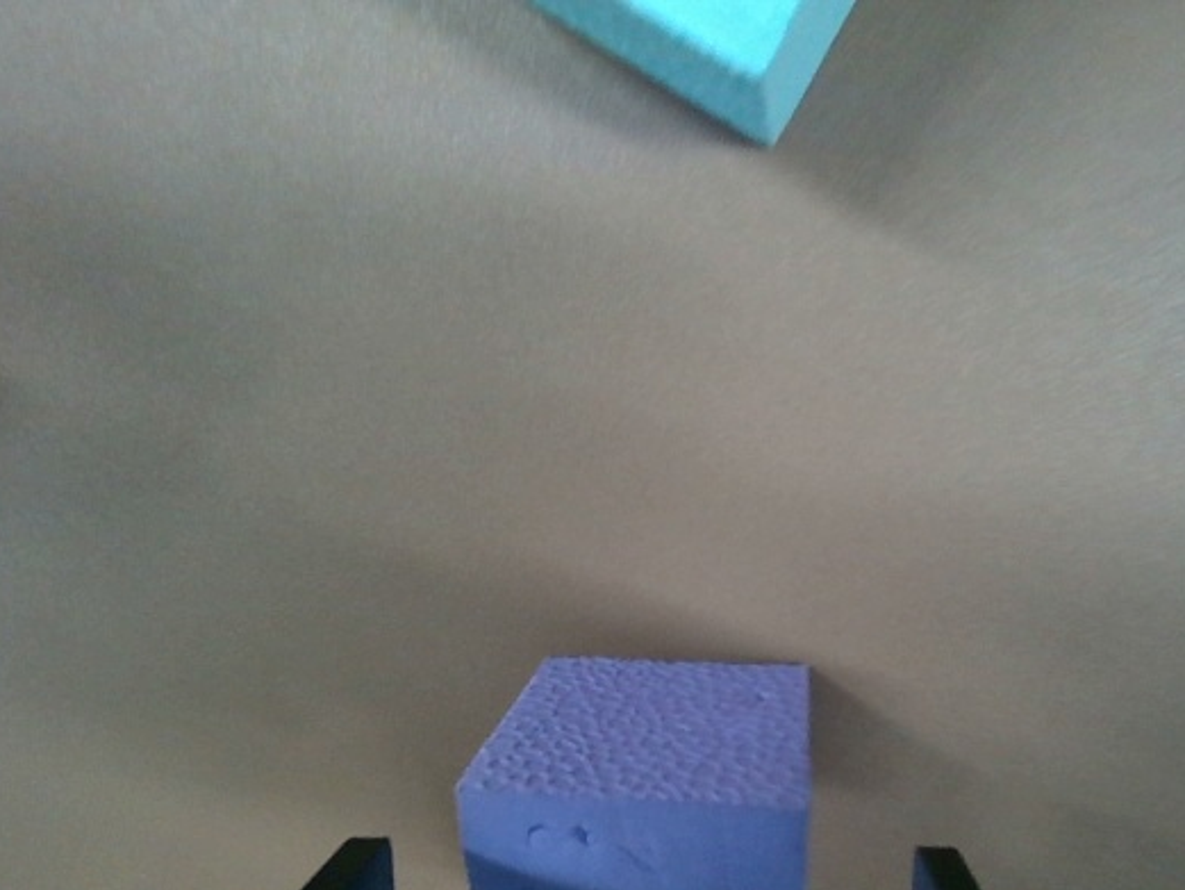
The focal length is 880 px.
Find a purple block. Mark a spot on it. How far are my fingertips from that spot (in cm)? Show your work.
Where the fingertips would meet: pixel (654, 889), depth ≈ 16.4 cm
Purple block: pixel (635, 802), depth ≈ 13.8 cm
Ahead = object depth − fingertip depth = 13.8 − 16.4 = -2.6 cm
Right of the fingertips ≈ -0.1 cm
Down from the fingertips ≈ -2.4 cm
Straight-line distance = √(ahead² + right² + down²) = √((-2.6)² + (-0.1)² + (-2.4)²) = 3.5 cm
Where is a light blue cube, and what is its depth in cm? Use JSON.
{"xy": [740, 58], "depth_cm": 11.0}
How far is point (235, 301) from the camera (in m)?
0.183
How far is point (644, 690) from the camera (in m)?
0.180
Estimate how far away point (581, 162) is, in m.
0.169
